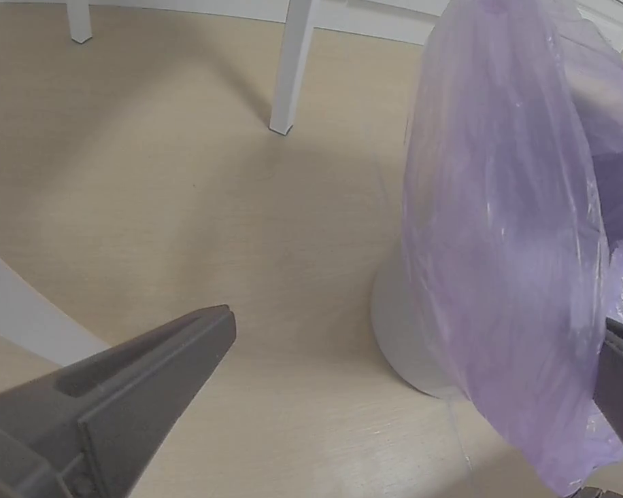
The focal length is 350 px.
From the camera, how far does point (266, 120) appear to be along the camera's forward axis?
46.0cm

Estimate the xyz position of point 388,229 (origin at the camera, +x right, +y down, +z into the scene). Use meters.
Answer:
(0.090, -0.022, 0.415)

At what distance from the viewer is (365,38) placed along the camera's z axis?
1.980 feet

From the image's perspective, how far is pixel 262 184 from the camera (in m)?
0.41

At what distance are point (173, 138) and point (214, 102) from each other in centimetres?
8.3

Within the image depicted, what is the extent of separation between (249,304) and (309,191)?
149mm

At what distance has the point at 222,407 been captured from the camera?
309 mm

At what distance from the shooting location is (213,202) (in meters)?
0.39

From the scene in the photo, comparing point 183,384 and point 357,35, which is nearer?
point 183,384

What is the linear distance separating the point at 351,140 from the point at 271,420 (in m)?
0.35

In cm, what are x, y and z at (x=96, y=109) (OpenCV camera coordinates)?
(-29.1, -16.2, 41.8)

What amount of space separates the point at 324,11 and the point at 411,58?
0.20 metres

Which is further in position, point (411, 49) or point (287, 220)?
point (411, 49)

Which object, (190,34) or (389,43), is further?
(389,43)

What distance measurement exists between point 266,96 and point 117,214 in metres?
0.26

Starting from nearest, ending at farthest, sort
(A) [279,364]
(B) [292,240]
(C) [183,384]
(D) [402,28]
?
1. (C) [183,384]
2. (A) [279,364]
3. (B) [292,240]
4. (D) [402,28]

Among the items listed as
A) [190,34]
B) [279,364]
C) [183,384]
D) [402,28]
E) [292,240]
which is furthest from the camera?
[402,28]

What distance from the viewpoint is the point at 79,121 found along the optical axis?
0.41 meters

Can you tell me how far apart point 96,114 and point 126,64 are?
0.348 ft

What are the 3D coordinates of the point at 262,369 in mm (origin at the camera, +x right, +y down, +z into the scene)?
(-46, 109, 329)

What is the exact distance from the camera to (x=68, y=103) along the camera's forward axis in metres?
0.41

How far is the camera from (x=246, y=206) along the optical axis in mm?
398

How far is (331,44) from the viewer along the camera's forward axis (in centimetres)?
57.2
